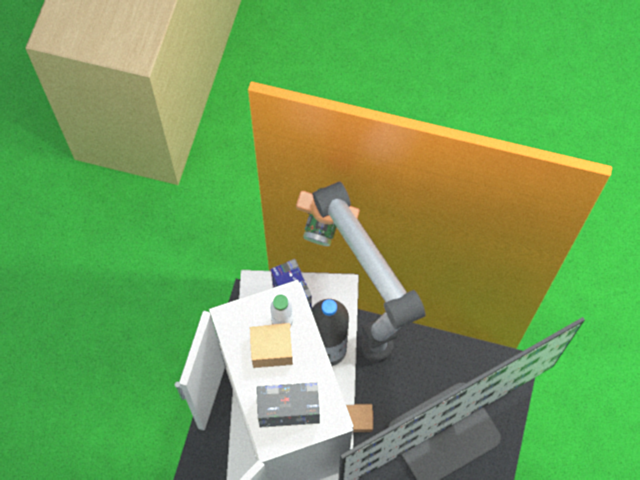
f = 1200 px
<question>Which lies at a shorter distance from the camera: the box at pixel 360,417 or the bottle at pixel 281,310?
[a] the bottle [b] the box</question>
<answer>[a]</answer>
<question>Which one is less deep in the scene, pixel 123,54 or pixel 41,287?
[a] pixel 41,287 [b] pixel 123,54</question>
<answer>[b]</answer>
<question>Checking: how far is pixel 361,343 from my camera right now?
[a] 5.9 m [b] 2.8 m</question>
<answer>[b]</answer>
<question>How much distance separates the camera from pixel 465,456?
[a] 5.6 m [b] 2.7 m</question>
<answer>[b]</answer>
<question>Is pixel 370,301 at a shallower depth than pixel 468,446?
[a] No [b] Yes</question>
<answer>[a]</answer>
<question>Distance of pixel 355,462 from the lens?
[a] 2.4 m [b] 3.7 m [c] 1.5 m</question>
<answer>[a]</answer>
